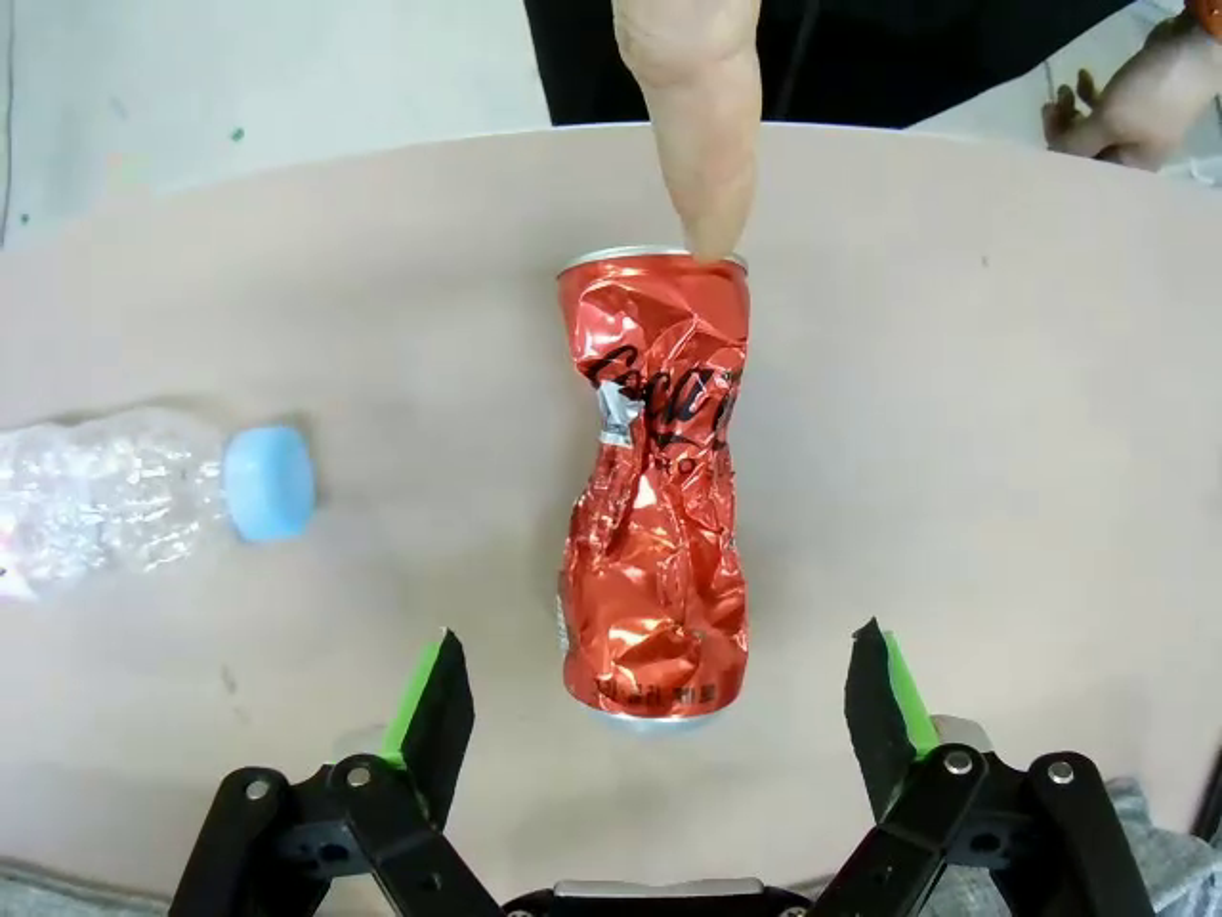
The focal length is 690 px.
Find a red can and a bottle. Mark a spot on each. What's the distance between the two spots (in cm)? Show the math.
Red can: at (655, 316), depth: about 15.9 cm
Bottle: at (138, 488), depth: about 19.3 cm
Difference in the image plane: about 17.4 cm
Depth difference = 19.3 - 15.9 = 3.4 cm
Distance = sqrt(difference in the image plane^2 + depth difference^2) = sqrt(17.4^2 + 3.4^2) = 17.7 cm
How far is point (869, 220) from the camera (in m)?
0.21
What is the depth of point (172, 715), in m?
0.21
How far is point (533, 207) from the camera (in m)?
0.20
